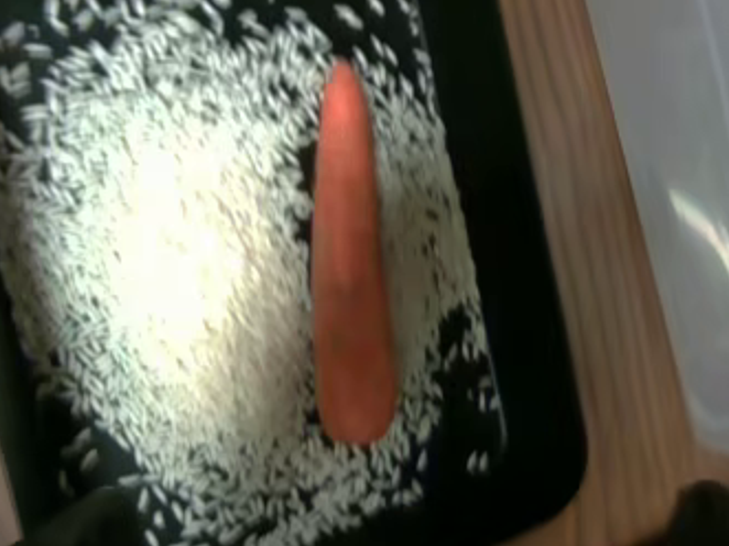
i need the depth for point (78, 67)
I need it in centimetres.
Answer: Approximately 23.7 cm
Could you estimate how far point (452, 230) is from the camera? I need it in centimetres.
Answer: Approximately 28.9 cm
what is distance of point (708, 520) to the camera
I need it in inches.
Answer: Approximately 3.3 in
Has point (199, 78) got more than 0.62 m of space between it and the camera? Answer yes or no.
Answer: No
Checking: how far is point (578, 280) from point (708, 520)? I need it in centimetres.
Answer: Approximately 24.2 cm
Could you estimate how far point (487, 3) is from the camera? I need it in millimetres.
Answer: Approximately 262 mm
